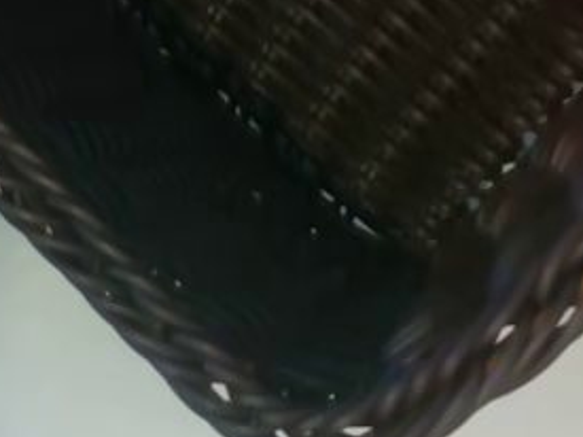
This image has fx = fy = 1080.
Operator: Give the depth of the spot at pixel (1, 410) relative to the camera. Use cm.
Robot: 29.9
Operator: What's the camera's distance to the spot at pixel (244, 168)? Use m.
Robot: 0.280
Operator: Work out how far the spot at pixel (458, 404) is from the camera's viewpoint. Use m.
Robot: 0.208
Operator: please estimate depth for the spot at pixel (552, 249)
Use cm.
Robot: 20.7
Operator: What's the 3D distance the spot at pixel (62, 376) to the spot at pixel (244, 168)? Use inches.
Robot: 3.1
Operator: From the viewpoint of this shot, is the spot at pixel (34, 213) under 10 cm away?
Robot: No
